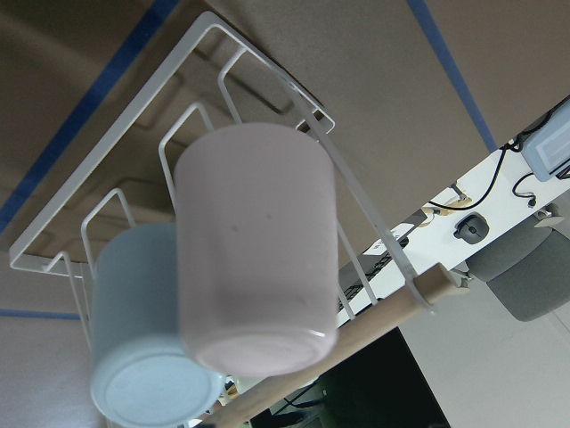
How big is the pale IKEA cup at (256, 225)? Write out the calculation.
True size ≈ 10.1 cm
Opposite edges: (252, 123), (262, 375)
Size in the image = √((262 − 252)² + (375 − 123)²) = 252 px
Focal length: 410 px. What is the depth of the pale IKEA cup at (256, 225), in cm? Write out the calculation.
Depth = focal length × true size / size in the image = 410 × 10.1 / 252 = 16.4 cm
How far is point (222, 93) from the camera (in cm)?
24.0
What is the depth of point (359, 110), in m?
0.335
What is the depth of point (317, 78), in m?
0.291
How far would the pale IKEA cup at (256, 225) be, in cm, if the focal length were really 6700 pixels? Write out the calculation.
Depth = focal length × true size / size in the image = 6700 × 10.1 / 252 = 268.5 cm
